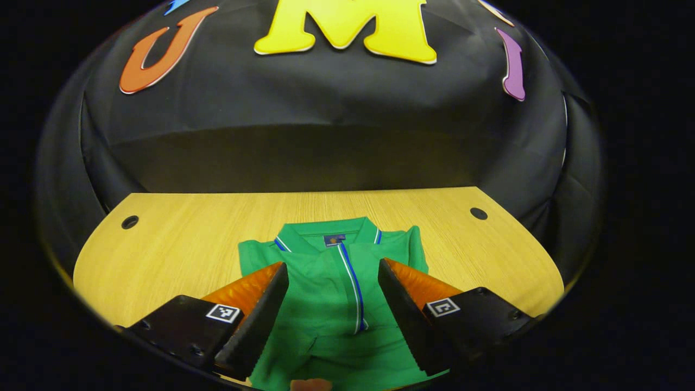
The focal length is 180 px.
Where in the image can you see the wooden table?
[190,228]

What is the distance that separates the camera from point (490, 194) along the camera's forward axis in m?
0.382

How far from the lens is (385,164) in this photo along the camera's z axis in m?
0.309

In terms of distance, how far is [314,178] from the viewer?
312 millimetres

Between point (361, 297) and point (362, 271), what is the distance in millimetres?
36

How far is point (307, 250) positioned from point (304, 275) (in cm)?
4.4

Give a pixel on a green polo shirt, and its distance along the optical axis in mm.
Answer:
(326, 288), 163 mm

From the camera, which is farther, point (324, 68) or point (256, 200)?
point (256, 200)

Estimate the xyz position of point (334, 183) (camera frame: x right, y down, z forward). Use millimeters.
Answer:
(-22, -32, 324)

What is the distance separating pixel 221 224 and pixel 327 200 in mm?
201

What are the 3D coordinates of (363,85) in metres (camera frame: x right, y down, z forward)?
(0.026, -0.195, 0.211)

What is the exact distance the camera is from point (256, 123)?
22.6cm

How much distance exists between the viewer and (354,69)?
19.4 centimetres

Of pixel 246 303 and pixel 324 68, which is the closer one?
pixel 246 303

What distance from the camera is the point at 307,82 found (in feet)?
0.661

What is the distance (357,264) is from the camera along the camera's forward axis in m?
0.186

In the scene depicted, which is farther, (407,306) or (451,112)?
(451,112)

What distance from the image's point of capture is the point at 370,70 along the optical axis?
19.7cm

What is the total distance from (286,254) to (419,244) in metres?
0.180
